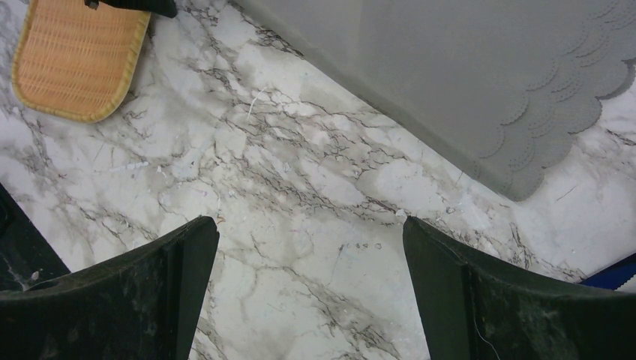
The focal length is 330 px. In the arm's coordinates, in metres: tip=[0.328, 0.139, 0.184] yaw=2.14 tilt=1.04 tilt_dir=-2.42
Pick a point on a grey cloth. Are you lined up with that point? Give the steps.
Grey cloth: pixel (487, 71)
Going straight down, the gripper lands at: (360, 226)
Error right in the picture ≈ 0.118 m
Error up in the picture ≈ 0.134 m
Picture right, in the arm's axes = (cos(yaw), sin(yaw)) = (cos(2.14), sin(2.14)) = (-0.539, 0.842)
Picture up, in the arm's axes = (-sin(yaw), cos(yaw)) = (-0.842, -0.539)
Move = error right × picture right + error up × picture up = 0.118 × (-0.539, 0.842) + 0.134 × (-0.842, -0.539) = (-0.176, 0.027) m
New position = tip + move = (0.328, 0.139) + (-0.176, 0.027) = (0.152, 0.166) m
Length of the move = √((-0.176)² + 0.027²) = 0.178 m
Lined up (within 0.02 m)? 0.178 ≥ 0.02, so no
